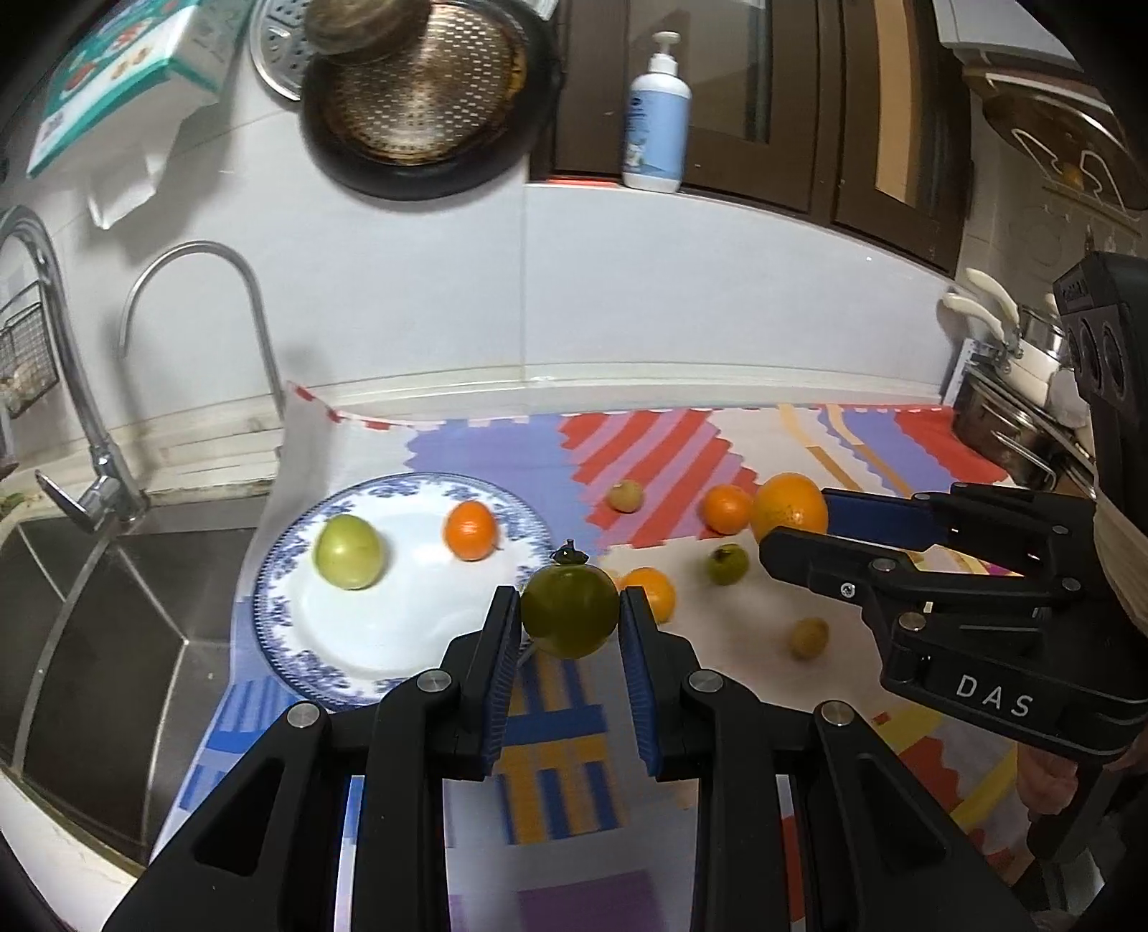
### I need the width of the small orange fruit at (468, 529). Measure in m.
0.039

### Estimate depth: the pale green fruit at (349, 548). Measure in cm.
25.5

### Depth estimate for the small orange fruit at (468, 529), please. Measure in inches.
11.3

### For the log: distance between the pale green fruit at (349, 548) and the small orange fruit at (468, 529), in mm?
81

